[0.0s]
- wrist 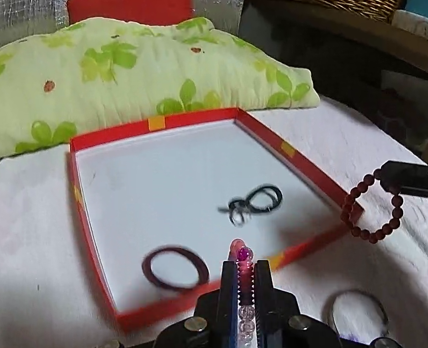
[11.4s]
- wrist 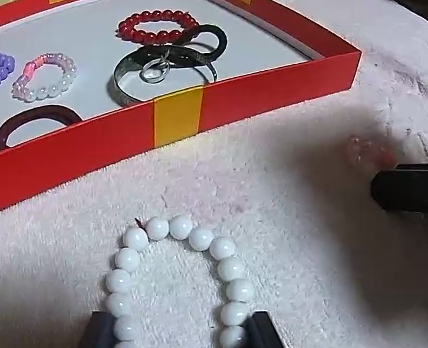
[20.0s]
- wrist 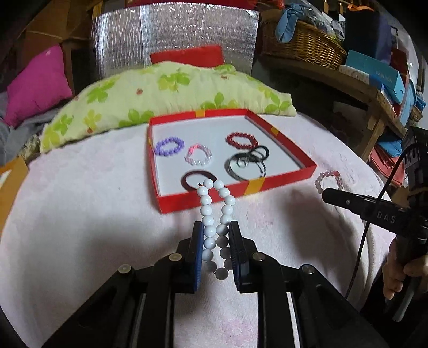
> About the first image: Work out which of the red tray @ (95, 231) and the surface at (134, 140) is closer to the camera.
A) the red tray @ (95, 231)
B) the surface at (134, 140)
A) the red tray @ (95, 231)
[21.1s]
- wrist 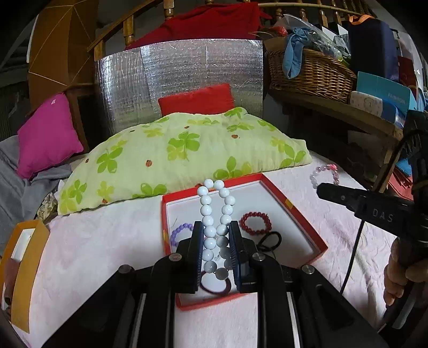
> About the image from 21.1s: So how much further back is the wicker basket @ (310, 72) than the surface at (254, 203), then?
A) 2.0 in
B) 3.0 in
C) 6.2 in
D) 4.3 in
D) 4.3 in
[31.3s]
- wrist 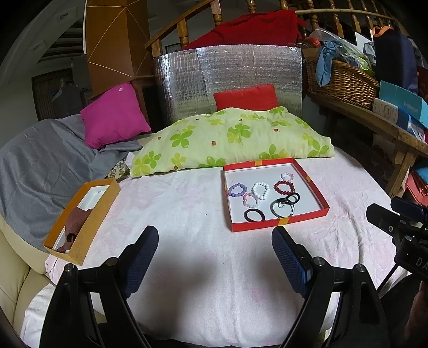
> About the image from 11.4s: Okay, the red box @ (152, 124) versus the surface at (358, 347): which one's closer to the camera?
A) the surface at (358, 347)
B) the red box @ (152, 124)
A) the surface at (358, 347)
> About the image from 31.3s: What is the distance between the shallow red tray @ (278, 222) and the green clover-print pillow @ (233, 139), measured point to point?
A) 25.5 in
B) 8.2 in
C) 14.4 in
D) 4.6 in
C) 14.4 in
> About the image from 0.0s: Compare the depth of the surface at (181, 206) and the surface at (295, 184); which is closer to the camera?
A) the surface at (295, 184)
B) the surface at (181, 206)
B) the surface at (181, 206)
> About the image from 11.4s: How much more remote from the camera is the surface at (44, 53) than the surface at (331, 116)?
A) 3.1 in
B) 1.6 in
B) 1.6 in
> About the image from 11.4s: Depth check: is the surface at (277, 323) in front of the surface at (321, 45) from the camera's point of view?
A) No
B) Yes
B) Yes
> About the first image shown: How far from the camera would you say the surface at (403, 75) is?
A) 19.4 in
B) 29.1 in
B) 29.1 in
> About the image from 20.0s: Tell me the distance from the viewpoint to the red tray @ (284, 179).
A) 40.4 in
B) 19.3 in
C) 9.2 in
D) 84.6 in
C) 9.2 in
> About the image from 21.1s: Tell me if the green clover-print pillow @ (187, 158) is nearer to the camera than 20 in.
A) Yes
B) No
A) Yes
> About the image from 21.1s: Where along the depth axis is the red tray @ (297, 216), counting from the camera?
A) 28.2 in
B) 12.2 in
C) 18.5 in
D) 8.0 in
B) 12.2 in
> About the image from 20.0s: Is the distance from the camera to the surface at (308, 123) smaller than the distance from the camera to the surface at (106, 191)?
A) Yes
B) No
B) No
